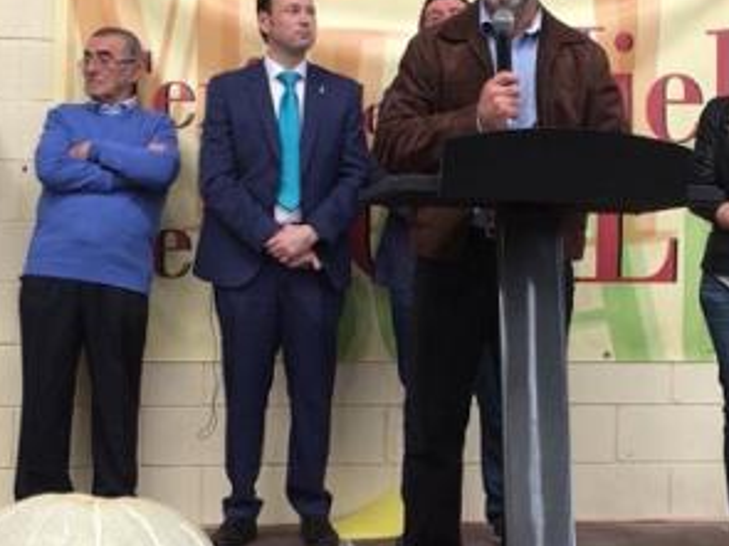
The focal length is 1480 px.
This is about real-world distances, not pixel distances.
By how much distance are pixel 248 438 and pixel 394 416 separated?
64 centimetres

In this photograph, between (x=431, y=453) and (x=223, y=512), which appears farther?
(x=223, y=512)

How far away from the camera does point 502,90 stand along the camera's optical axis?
8.71 feet

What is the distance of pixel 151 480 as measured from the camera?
5.23 meters

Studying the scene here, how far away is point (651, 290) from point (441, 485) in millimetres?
2055

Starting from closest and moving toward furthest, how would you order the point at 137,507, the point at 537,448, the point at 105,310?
the point at 537,448 < the point at 137,507 < the point at 105,310

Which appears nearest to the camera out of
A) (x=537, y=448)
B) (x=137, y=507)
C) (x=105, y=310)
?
(x=537, y=448)

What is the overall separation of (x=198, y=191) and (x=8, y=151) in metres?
0.68

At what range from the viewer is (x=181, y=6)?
526cm

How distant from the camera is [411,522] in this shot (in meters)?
3.54

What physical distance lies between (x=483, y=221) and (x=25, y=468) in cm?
236

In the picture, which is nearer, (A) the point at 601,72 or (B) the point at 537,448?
(B) the point at 537,448

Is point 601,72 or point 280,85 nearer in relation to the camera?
point 601,72

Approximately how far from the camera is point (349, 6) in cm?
529

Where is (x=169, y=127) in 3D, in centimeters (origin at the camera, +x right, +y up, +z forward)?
(-64, 48, 498)

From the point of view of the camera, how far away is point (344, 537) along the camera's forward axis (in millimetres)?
5096

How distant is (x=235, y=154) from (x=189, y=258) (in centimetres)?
53

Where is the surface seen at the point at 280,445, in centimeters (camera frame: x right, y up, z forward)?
(-29, -60, 525)

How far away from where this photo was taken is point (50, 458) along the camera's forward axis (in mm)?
4898

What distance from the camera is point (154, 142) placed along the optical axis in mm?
4922

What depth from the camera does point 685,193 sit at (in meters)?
2.62

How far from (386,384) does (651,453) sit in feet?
3.27

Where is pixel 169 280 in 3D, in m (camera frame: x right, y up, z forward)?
(-0.67, -0.02, 5.25)
